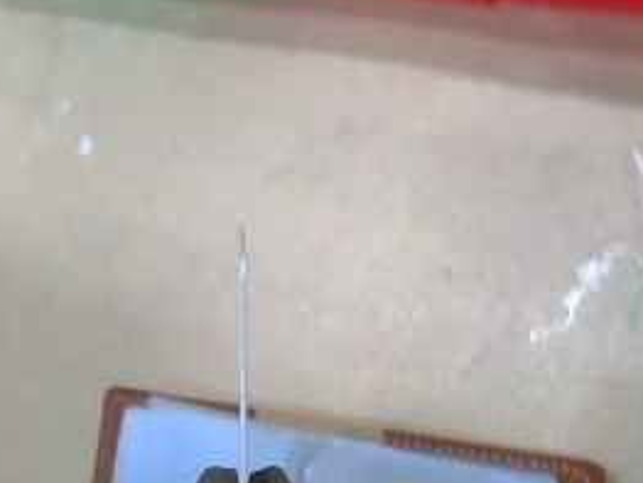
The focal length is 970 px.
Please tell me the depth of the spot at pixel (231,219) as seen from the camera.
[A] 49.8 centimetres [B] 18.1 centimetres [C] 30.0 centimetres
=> C
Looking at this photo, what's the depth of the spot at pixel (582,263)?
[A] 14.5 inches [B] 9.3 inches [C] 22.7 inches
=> B
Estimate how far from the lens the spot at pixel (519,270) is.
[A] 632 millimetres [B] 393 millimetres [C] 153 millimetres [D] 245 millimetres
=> D
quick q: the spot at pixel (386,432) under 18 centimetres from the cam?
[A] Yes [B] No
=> B
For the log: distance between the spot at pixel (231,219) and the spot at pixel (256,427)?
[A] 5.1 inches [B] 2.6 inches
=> B
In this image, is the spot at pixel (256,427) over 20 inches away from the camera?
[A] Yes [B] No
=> B
